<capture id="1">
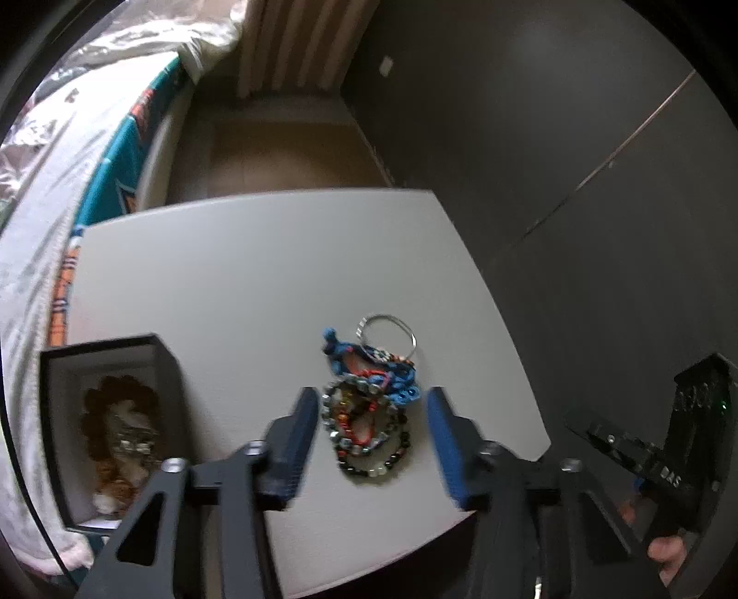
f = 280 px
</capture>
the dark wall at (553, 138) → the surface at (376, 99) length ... 90.7 cm
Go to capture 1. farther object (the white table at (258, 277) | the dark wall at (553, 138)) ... The dark wall
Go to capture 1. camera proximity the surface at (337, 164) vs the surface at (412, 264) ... The surface at (412, 264)
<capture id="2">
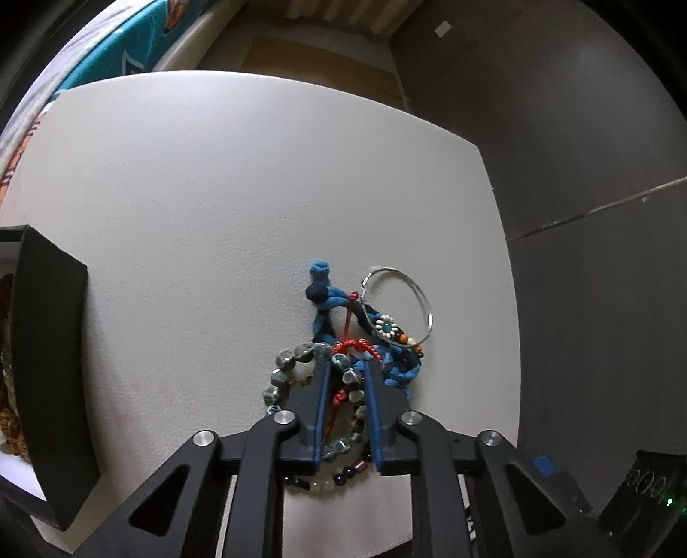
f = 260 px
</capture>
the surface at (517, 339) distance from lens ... 20.9 cm
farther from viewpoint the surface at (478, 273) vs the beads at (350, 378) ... The surface at (478, 273)
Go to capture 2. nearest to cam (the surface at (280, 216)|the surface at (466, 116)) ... The surface at (280, 216)
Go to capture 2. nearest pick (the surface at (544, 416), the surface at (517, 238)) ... The surface at (544, 416)
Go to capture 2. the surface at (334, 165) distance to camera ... 15.6 cm
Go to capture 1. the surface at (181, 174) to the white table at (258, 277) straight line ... 89.6 cm
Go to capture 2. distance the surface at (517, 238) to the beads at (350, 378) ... 61.8 cm
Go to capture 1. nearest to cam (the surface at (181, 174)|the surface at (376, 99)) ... The surface at (181, 174)
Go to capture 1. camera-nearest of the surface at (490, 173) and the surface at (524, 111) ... The surface at (524, 111)
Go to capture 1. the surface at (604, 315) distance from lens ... 45.2 cm
